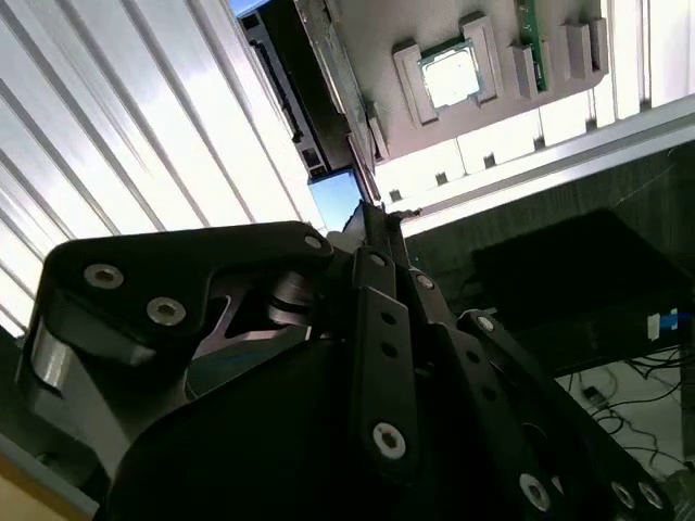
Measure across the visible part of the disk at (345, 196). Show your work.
True size ≈ 2.1 cm
Endpoints: (317, 208), (361, 191)
Size in pixels = √((361 − 317)² + (208 − 191)²) = 47 px
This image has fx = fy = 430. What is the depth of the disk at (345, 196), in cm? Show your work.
Depth = focal length × true size ÷ size in pixels = 430 × 2.1 ÷ 47 = 19.2 cm
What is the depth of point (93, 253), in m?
0.076
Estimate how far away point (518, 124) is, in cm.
32.5
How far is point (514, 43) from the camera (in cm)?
28.6
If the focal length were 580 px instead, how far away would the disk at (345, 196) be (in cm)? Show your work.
Depth = focal length × true size ÷ size in pixels = 580 × 2.1 ÷ 47 = 25.9 cm
